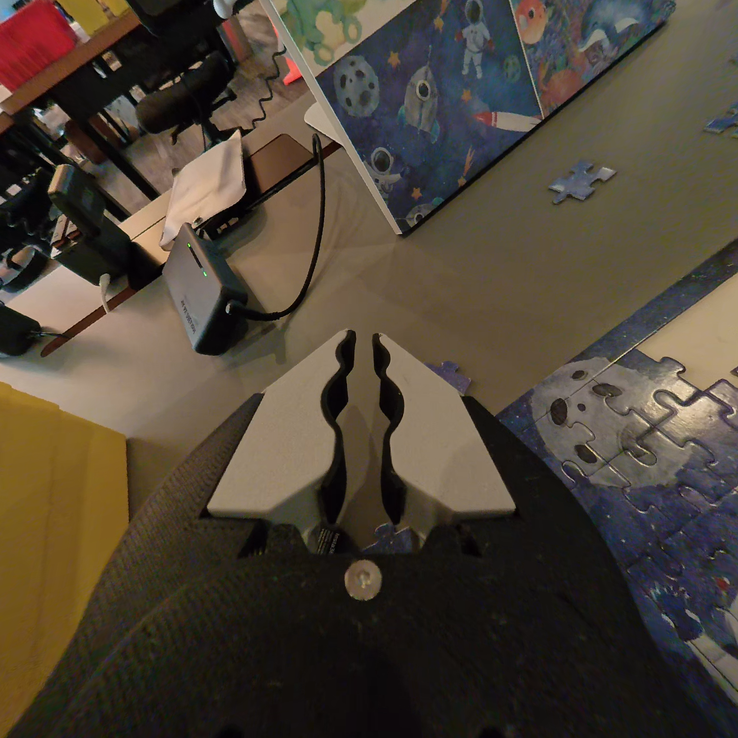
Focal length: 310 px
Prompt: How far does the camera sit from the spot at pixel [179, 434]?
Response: 0.228 m

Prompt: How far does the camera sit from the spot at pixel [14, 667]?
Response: 0.124 m

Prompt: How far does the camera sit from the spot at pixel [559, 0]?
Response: 0.225 m

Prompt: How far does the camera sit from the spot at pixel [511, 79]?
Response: 0.231 m

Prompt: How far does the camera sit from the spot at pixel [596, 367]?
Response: 0.160 m

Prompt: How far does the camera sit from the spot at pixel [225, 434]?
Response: 0.082 m

